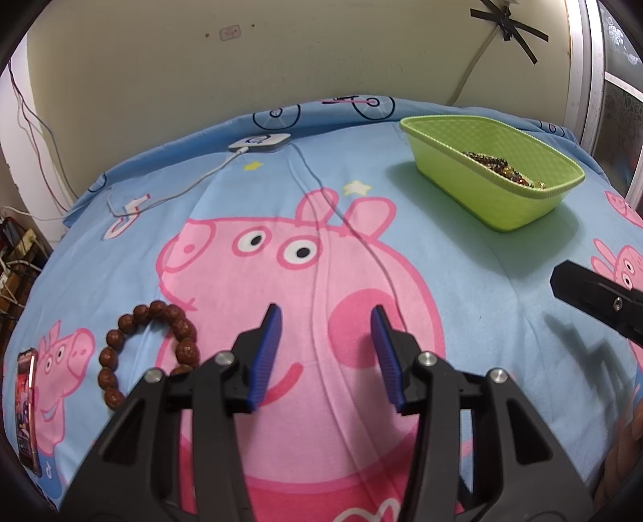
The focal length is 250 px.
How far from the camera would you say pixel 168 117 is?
0.334 metres

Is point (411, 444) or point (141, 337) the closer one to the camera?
point (411, 444)

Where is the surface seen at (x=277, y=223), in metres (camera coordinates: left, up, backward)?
(0.040, 0.026, -0.204)

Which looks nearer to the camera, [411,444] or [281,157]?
[411,444]

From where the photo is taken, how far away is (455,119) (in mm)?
245

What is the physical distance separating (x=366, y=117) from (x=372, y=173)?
0.161 m

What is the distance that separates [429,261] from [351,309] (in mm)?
64

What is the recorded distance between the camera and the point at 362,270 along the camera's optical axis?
0.523ft

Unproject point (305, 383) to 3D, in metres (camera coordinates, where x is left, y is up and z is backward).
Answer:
(0.009, -0.064, -0.112)

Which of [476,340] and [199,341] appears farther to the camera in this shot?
[199,341]

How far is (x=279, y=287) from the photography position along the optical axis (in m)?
0.158

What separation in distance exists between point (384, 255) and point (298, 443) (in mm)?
127

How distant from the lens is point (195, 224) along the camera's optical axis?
0.717ft

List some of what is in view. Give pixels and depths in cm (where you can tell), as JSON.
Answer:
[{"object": "blue sheet", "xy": [241, 193], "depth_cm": 25.1}, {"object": "white charger", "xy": [259, 141], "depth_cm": 33.8}, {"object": "phone", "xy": [26, 410]}, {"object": "green basket", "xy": [523, 201], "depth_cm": 12.5}, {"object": "brown wooden bead bracelet", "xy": [149, 349]}]

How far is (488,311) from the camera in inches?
4.80

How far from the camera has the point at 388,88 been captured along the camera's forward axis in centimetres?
34.4

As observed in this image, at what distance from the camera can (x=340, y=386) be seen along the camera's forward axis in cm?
10.8

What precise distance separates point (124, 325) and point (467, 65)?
23.25 inches
